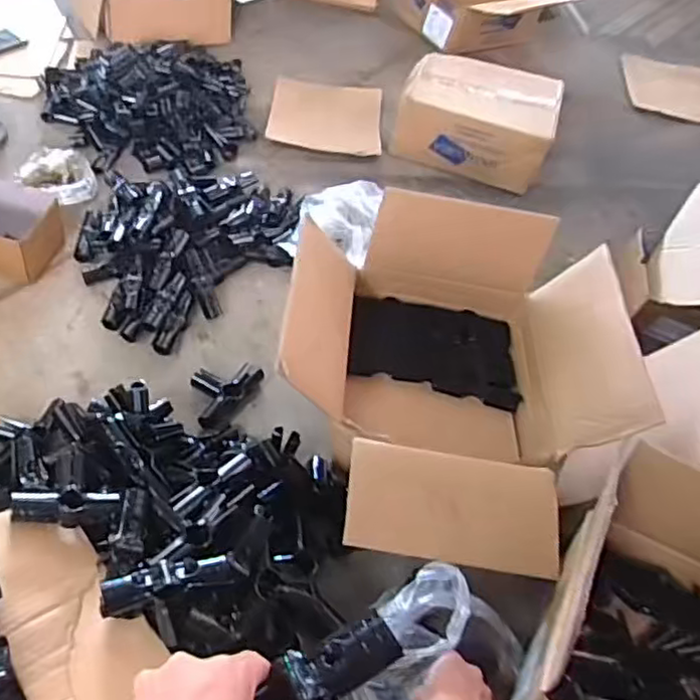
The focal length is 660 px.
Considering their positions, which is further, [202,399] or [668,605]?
[202,399]

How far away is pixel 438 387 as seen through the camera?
1.089 meters

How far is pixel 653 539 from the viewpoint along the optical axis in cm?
86.2

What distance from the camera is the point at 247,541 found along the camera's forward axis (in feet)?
2.335

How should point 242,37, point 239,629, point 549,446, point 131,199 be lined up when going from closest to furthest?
point 239,629 < point 549,446 < point 131,199 < point 242,37

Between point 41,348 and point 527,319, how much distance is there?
0.791m

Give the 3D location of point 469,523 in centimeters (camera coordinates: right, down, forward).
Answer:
(13.6, 21.4, 84.7)

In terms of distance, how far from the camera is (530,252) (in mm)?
1101

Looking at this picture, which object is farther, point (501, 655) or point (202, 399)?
point (202, 399)

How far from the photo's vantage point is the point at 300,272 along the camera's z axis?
0.924m

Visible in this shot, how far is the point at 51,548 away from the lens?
26.79 inches

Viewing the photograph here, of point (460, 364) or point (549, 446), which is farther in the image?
point (460, 364)

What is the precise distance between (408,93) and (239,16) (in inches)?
23.87

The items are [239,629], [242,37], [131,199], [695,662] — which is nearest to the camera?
[239,629]

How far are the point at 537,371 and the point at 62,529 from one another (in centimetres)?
72.0

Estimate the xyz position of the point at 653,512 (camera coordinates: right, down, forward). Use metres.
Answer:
(0.342, 0.190, 0.843)

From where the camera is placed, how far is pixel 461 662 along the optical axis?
74.2cm

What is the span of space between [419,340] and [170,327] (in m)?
0.409

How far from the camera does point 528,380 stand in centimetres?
107.1

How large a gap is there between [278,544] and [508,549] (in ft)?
0.935

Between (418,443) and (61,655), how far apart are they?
614 millimetres

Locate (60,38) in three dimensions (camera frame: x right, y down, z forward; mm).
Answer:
(-755, -806, 1589)

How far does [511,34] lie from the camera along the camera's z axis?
81.97 inches
